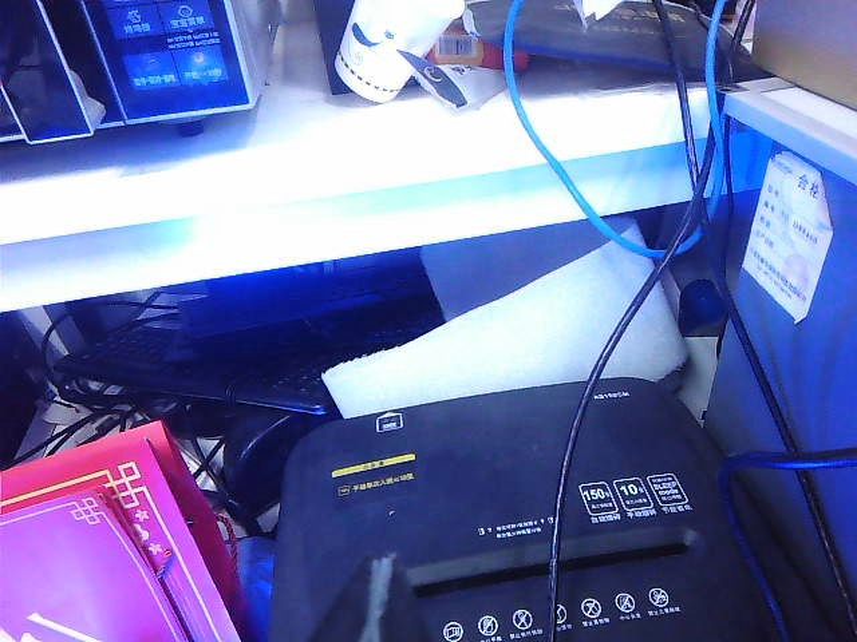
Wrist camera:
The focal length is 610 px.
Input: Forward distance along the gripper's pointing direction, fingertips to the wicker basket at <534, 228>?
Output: I can't spot any wicker basket.
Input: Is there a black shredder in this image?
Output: Yes.
